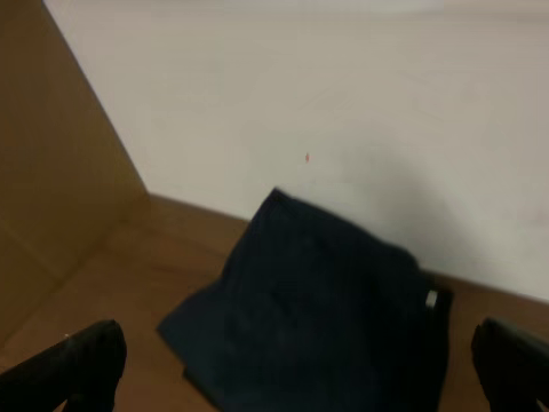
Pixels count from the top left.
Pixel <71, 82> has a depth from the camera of 55.0 centimeters.
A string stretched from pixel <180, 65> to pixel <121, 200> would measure 31.5 centimeters.
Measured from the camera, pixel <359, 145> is 43.0 centimeters away.
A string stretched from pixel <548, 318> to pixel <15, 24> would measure 76.3 centimeters.
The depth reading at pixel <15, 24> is 46.9 centimeters.
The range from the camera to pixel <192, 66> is 46.0 centimeters.
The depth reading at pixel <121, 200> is 68.6 centimeters.
